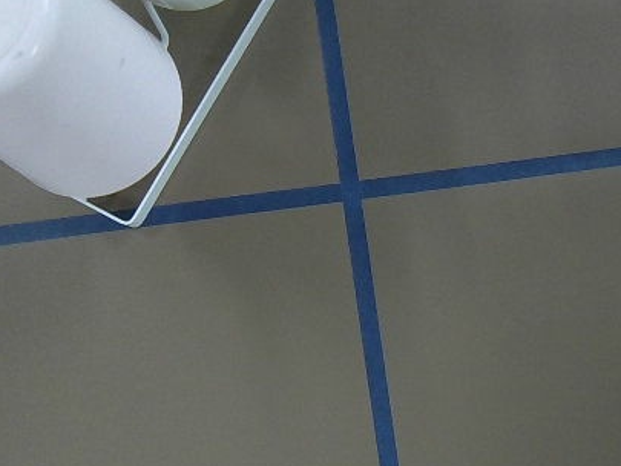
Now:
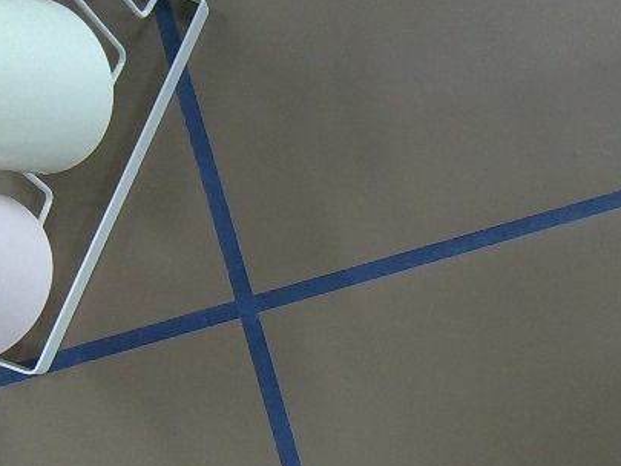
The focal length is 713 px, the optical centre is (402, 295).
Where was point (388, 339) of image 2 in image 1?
[490, 247]
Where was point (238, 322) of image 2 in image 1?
[340, 206]
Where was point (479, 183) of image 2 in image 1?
[609, 99]
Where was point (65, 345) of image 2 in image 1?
[161, 201]
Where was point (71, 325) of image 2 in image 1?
[170, 182]
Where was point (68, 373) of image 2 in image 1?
[161, 230]
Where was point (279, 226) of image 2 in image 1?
[396, 112]
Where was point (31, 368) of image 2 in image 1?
[126, 219]
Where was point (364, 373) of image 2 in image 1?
[460, 278]
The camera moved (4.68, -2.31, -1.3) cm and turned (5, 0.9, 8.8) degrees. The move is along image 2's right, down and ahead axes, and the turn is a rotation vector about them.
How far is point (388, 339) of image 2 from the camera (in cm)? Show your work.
In image 1: (490, 247)
Lens distortion: small
With the camera's turn undone = (490, 247) rotated by (-5, -0.9, -8.8) degrees = (475, 297)
Shift in x = 475 - 388 = 87 px
Pixels from centre = 475 - 402 = 73 px
Depth = (focal length * move right - pixels from centre * move ahead) / shift = (713 * 4.68 - 73 * (-1.3)) / 87 = (3336.84 - (-94.9)) / 87 = 3431.74 / 87 = 39.4 cm
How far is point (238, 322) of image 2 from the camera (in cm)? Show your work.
In image 1: (340, 206)
Lens distortion: small
With the camera's turn undone = (340, 206) rotated by (-5, -0.9, -8.8) degrees = (321, 280)
Shift in x = 321 - 238 = 83 px
Pixels from centre = 321 - 402 = -81 px
Depth = (focal length * move right - pixels from centre * move ahead) / shift = (713 * 4.68 - (-81) * (-1.3)) / 83 = (3336.84 - 105.3) / 83 = 3231.54 / 83 = 38.9 cm
